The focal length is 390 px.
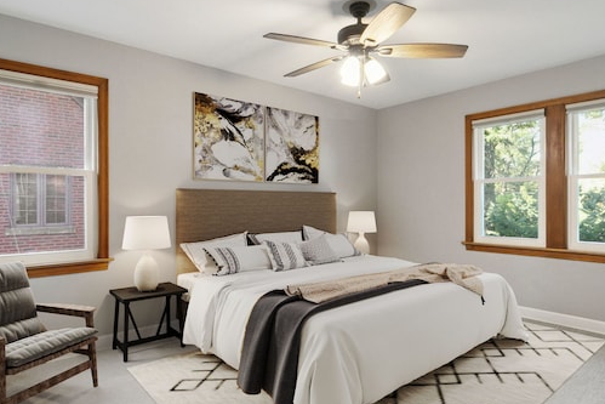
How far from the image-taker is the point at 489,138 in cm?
475

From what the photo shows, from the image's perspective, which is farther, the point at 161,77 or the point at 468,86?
the point at 468,86

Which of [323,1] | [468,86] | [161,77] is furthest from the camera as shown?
[468,86]

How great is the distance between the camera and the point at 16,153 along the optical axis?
3.04 metres

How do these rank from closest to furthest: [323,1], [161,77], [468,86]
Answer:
[323,1], [161,77], [468,86]

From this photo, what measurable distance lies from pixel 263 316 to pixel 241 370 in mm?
346

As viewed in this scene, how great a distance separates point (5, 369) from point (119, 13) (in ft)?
8.13

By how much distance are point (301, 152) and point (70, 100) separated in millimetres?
2528

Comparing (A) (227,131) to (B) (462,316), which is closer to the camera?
(B) (462,316)

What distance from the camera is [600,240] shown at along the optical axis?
3.95 m

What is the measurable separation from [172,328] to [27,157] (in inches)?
76.4

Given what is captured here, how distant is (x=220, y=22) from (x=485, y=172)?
11.5ft

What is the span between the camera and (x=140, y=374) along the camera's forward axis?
2.84m

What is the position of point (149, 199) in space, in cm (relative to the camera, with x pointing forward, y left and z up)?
(366, 144, 2)

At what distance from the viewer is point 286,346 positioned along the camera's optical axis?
2202mm

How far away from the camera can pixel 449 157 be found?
197 inches

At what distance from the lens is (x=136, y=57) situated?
11.7 ft

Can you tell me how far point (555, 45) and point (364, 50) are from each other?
202cm

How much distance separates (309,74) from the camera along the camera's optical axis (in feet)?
14.1

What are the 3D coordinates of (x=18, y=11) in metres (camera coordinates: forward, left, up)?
(2.88, 2.12, 1.42)

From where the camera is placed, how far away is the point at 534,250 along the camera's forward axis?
4.28 m

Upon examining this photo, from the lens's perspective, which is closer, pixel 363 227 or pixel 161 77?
pixel 161 77

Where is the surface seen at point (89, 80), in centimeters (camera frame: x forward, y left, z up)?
(330, 182, 103)
